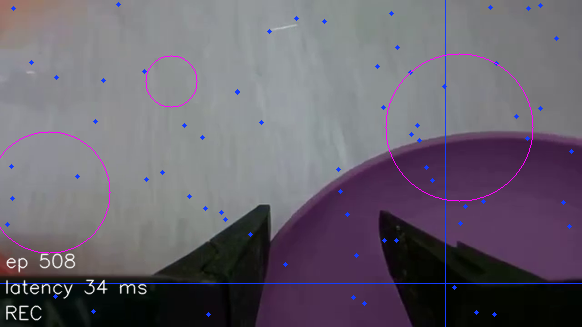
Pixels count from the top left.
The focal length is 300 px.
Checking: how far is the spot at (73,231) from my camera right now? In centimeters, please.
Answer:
12.7 centimeters
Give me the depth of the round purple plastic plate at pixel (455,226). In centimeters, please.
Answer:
11.3 centimeters
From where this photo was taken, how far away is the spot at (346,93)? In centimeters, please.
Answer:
14.0 centimeters
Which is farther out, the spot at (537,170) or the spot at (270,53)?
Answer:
The spot at (270,53)
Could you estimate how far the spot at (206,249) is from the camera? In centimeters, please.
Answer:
7.2 centimeters
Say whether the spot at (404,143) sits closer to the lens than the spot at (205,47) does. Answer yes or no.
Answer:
Yes
